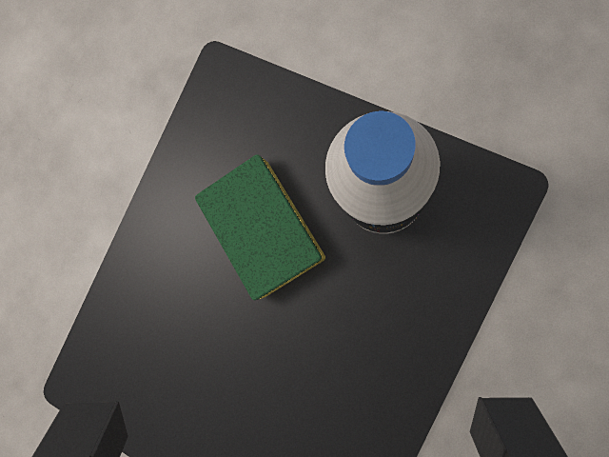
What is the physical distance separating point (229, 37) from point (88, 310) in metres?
0.256

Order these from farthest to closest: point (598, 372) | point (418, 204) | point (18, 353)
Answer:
1. point (18, 353)
2. point (598, 372)
3. point (418, 204)

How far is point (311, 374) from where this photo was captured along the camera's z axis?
323 millimetres

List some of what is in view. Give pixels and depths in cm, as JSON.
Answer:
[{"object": "sponge", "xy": [259, 228], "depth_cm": 31.3}, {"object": "bottle", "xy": [381, 165], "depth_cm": 18.3}]

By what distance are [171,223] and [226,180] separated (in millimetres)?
68

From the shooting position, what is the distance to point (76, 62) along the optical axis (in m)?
0.384

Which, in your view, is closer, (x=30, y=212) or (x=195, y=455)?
(x=195, y=455)

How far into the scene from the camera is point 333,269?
32.5 centimetres

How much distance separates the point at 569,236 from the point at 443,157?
0.330ft

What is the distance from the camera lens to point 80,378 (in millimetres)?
359

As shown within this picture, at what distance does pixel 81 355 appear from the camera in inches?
14.20

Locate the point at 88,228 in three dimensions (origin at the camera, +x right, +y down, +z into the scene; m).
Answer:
(-0.186, 0.000, 0.370)

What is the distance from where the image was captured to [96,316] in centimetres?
36.0

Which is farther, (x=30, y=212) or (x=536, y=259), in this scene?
(x=30, y=212)

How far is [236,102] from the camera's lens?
0.350 meters

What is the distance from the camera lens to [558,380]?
0.959 feet

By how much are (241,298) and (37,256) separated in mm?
191

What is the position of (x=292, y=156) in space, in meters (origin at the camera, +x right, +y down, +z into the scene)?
(-0.009, -0.056, 0.337)
